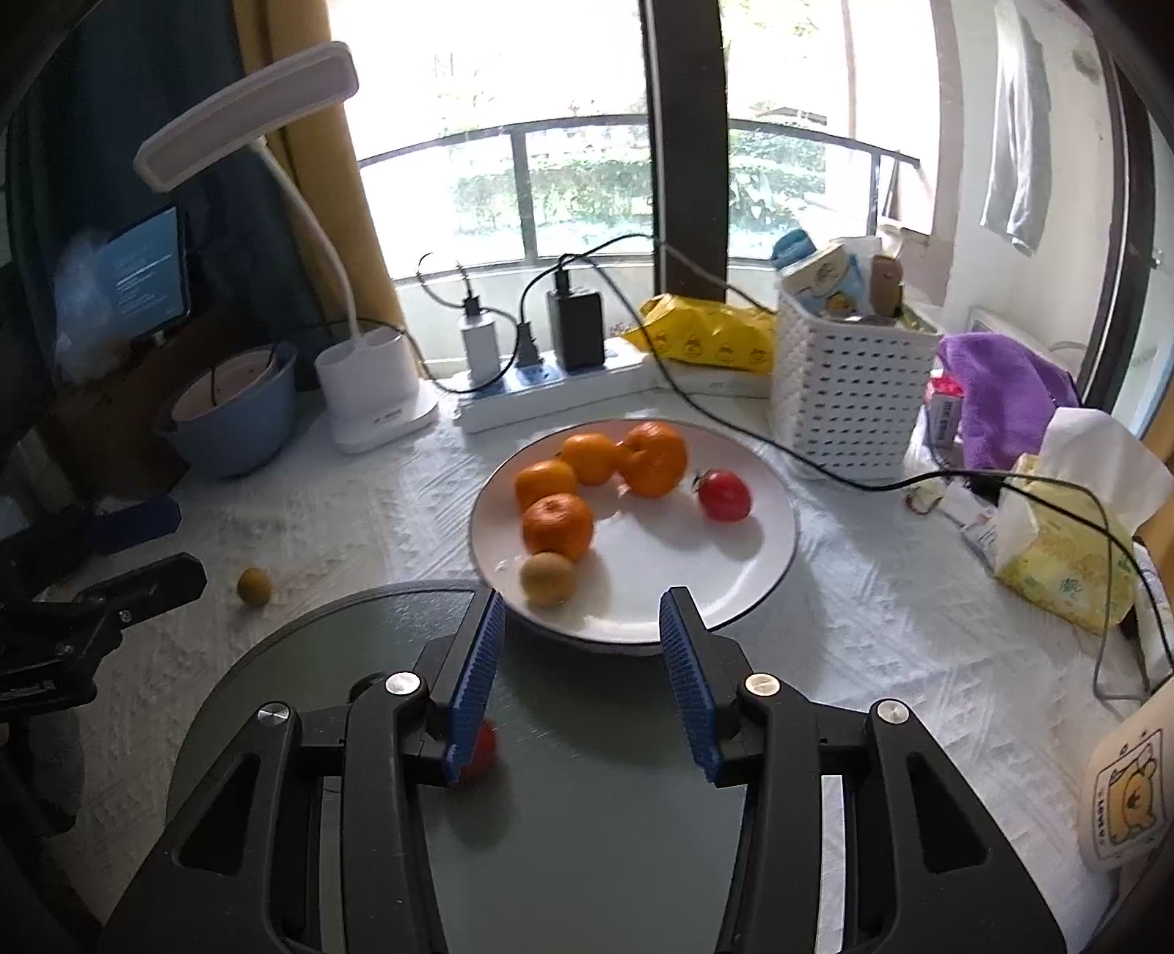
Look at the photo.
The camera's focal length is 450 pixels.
On a slide of this picture viewed from its reverse side, which way from the tomato @ (x=723, y=494) is the power strip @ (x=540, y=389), right or left? right
Towing the power strip and the small yellow-brown round fruit @ (x=548, y=574) away from the lens together, is the small yellow-brown round fruit @ (x=548, y=574) the trailing one? yes
If the power strip gets picked up only if it is not closer to the camera than the tomato @ (x=723, y=494), does the power strip get picked up? yes
In the camera image, which one lacks the other on its right side: the power strip or the tomato @ (x=723, y=494)? the tomato
